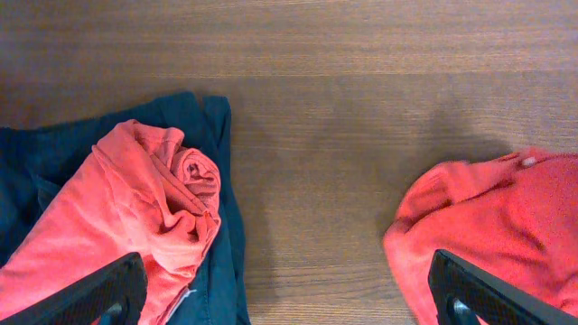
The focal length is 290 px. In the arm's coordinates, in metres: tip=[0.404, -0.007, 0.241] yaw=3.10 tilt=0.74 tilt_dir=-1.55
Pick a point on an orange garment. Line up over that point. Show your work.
Orange garment: at (135, 204)
Spot straight below the gripper: (300, 253)
Error right in the picture ≈ -0.141 m
Error up in the picture ≈ 0.040 m
Picture right, in the arm's axes = (cos(yaw), sin(yaw)) = (cos(3.10), sin(3.10)) = (-0.999, 0.042)
Picture up, in the arm's axes = (-sin(yaw), cos(yaw)) = (-0.042, -0.999)
Move = error right × picture right + error up × picture up = -0.141 × (-0.999, 0.042) + 0.040 × (-0.042, -0.999) = (0.139, -0.046) m
Target = tip + move = (0.404, -0.007) + (0.139, -0.046) = (0.543, -0.053) m
Length of the move = √(0.139² + (-0.046)²) = 0.146 m
Lined up to begin with (within 0.02 m)? 0.146 ≥ 0.02, so no
